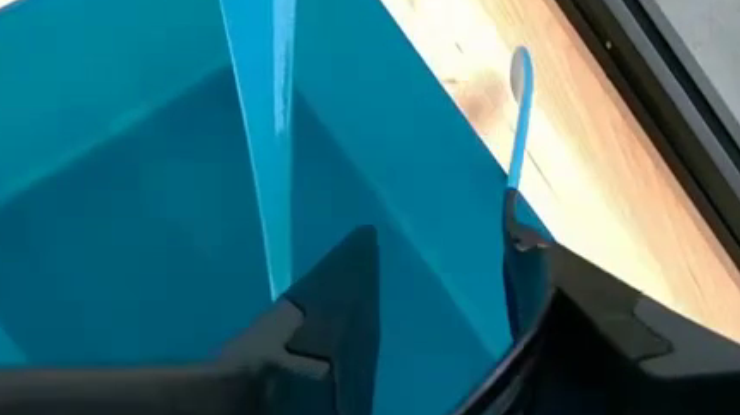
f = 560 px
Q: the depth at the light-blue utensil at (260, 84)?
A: 17.7 cm.
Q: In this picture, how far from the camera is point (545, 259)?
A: 8.8 cm.
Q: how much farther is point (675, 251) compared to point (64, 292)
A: 4.6 cm.
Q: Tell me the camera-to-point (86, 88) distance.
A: 16.6 cm.
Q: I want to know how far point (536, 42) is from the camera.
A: 20.5 cm.
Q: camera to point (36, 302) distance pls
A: 15.8 cm.
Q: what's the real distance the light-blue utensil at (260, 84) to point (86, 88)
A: 5.1 cm.
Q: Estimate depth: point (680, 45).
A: 19.6 cm.
